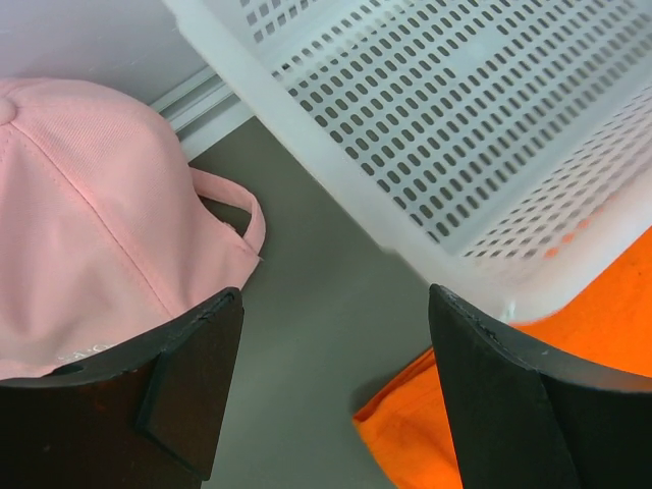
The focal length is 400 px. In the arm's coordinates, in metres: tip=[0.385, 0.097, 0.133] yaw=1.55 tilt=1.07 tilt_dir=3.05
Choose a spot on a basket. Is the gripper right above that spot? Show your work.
Basket: at (476, 129)
Spot straight below the gripper: (314, 308)
Gap right in the picture ≈ 0.113 m
Gap up in the picture ≈ 0.125 m
Picture right, in the arm's axes = (cos(yaw), sin(yaw)) = (cos(1.55), sin(1.55)) = (0.021, 1.000)
Picture up, in the arm's axes = (-sin(yaw), cos(yaw)) = (-1.000, 0.021)
Move = gap right * picture right + gap up * picture up = 0.113 * (0.021, 1.000) + 0.125 * (-1.000, 0.021) = (-0.123, 0.116) m
New position = tip + move = (0.385, 0.097) + (-0.123, 0.116) = (0.262, 0.213) m
Length of the move = sqrt((-0.123)^2 + 0.116^2) = 0.169 m
Lined up (within 0.02 m)? 0.169 >= 0.02, so no
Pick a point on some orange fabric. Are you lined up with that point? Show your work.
Orange fabric: at (603, 328)
Spot straight below the gripper: (314, 308)
Gap right in the picture ≈ 0.198 m
Gap up in the picture ≈ -0.014 m
Picture right, in the arm's axes = (cos(yaw), sin(yaw)) = (cos(1.55), sin(1.55)) = (0.021, 1.000)
Picture up, in the arm's axes = (-sin(yaw), cos(yaw)) = (-1.000, 0.021)
Move = gap right * picture right + gap up * picture up = 0.198 * (0.021, 1.000) + (-0.014) * (-1.000, 0.021) = (0.018, 0.198) m
New position = tip + move = (0.385, 0.097) + (0.018, 0.198) = (0.403, 0.295) m
Length of the move = sqrt(0.018^2 + 0.198^2) = 0.199 m
Lined up (within 0.02 m)? 0.199 >= 0.02, so no
